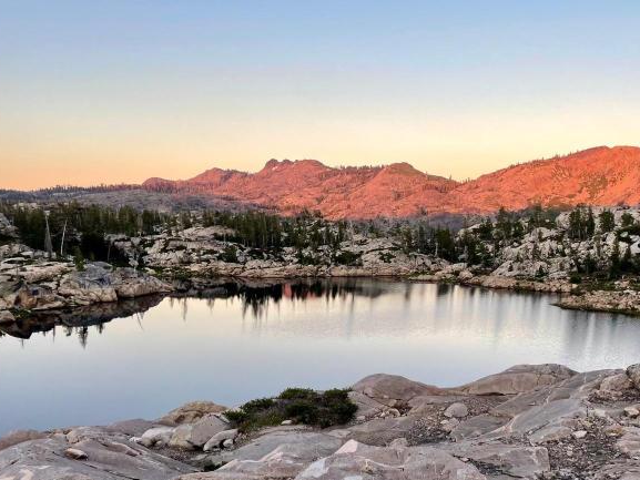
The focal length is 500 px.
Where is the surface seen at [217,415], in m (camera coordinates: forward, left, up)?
(26.85, 5.50, -9.47)

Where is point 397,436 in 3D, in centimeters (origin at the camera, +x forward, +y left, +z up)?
(2268, -354, -896)

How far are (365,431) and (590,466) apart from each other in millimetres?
11091

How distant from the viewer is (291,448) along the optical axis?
18248mm

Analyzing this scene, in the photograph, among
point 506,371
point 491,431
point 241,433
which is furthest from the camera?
point 506,371

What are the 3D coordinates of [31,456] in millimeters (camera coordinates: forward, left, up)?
(15555, 9009, -6765)

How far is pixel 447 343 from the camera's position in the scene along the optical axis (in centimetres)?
7378

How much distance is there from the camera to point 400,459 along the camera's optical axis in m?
14.1

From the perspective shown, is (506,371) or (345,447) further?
(506,371)

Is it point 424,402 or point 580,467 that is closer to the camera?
point 580,467

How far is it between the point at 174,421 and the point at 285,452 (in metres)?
15.7

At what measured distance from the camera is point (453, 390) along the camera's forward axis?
3014 centimetres

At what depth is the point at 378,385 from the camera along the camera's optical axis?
30.4m

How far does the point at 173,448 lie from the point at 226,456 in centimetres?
369

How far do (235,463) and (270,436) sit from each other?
6.87 m

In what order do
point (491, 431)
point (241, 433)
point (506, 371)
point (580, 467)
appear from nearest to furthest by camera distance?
point (580, 467)
point (491, 431)
point (241, 433)
point (506, 371)

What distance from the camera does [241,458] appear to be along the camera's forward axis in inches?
794

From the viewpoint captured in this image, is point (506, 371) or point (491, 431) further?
point (506, 371)

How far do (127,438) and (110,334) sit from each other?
195 ft

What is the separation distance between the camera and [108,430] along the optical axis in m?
26.8

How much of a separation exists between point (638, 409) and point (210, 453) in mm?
17985

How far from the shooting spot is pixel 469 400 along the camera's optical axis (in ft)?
88.3

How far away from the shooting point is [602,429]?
56.7ft
